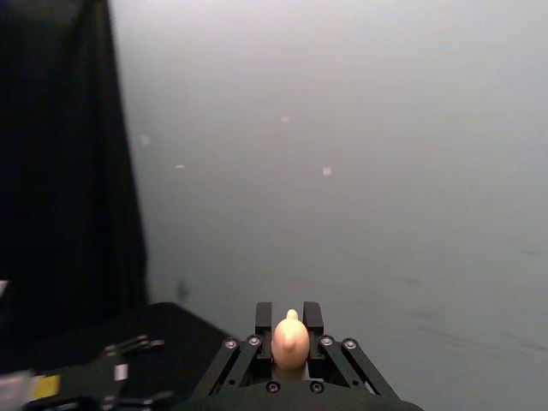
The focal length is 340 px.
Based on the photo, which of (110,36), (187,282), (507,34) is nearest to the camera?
(507,34)

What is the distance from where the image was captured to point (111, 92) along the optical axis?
96.4 centimetres

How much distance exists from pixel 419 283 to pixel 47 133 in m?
0.961

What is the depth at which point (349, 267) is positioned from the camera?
1.605 ft

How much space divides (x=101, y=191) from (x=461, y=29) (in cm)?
96.5

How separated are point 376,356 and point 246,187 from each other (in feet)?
1.161

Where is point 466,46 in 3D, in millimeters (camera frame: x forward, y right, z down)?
(345, 201, -165)

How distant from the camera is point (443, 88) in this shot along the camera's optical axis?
36.7 centimetres

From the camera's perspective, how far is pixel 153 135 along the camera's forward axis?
880 mm

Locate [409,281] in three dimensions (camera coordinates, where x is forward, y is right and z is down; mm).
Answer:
(425, 175, 96)

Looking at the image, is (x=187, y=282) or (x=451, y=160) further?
(x=187, y=282)

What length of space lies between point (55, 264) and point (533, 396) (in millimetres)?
1047

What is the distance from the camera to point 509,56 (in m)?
0.321

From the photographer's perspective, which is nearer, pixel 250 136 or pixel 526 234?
pixel 526 234

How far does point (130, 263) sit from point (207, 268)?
36.1cm

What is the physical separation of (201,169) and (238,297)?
0.939 feet

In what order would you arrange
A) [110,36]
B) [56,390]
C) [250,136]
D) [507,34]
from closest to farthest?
[507,34] → [56,390] → [250,136] → [110,36]

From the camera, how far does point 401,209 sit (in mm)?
421

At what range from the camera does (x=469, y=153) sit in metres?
0.357

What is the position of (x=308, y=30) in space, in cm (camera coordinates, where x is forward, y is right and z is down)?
(48.5, 5.3, -25.4)

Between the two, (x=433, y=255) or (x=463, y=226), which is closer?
(x=463, y=226)

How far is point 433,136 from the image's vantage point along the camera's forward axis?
38.1cm

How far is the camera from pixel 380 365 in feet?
1.555
